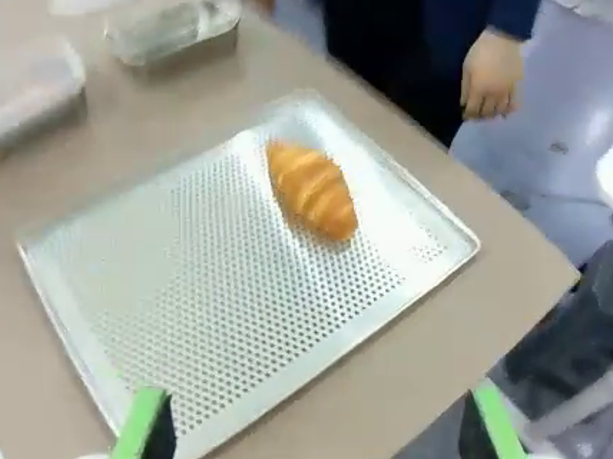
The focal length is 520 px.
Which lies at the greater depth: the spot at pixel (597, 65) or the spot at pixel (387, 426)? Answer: the spot at pixel (597, 65)
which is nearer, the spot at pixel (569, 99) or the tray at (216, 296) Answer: the tray at (216, 296)
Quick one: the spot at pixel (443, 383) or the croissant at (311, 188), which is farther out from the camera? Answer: the croissant at (311, 188)
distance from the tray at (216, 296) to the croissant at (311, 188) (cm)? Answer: about 14.5cm
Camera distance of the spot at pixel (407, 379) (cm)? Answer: about 45.8cm
